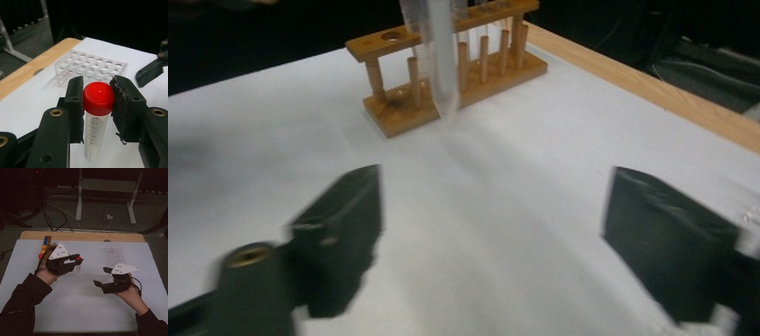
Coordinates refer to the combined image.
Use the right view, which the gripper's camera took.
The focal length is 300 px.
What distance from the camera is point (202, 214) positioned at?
0.265 meters

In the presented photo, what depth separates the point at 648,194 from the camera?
0.242 feet

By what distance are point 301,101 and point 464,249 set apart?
0.294 m

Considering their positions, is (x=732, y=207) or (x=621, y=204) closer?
(x=621, y=204)

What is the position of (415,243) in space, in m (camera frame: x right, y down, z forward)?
(-0.038, 0.061, 0.243)

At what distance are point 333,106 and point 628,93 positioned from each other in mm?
371

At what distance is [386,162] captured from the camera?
30.9cm

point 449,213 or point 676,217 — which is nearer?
point 676,217

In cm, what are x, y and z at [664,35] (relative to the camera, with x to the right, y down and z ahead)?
(94.8, -62.0, 142.1)

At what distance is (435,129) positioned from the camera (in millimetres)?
342

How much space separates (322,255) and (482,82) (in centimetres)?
33.6

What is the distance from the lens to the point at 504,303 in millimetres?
211

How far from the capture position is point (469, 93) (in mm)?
364

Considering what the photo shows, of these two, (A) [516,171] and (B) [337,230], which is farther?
(A) [516,171]

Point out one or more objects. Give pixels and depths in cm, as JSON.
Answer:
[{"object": "blurred tube", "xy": [443, 57], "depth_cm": 15.2}, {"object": "wooden rack", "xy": [482, 89], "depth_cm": 37.0}]

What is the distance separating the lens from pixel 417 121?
1.111ft

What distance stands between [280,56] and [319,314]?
0.582m

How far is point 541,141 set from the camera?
32.4cm
